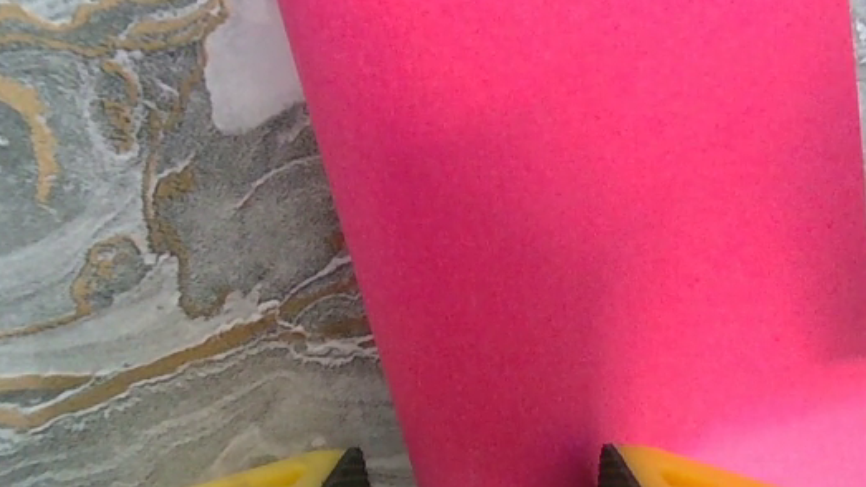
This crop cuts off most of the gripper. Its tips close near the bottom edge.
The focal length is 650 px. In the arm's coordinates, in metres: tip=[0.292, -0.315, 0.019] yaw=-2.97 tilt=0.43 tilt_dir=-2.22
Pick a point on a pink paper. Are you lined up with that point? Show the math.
Pink paper: at (573, 48)
Where the gripper would land: (478, 480)
Offset right in the image ≈ 0.013 m
Offset up in the image ≈ 0.060 m
Image right, in the arm's axes = (cos(yaw), sin(yaw)) = (cos(-2.97), sin(-2.97)) = (-0.985, -0.171)
Image up, in the arm's axes = (-sin(yaw), cos(yaw)) = (0.171, -0.985)
Move = offset right × image right + offset up × image up = 0.013 × (-0.985, -0.171) + 0.060 × (0.171, -0.985) = (-0.003, -0.061) m
Target = tip + move = (0.292, -0.315) + (-0.003, -0.061) = (0.289, -0.376) m
Distance to move = √((-0.003)² + (-0.061)²) = 0.061 m
Lined up (within 0.02 m)? 0.061 ≥ 0.02, so no
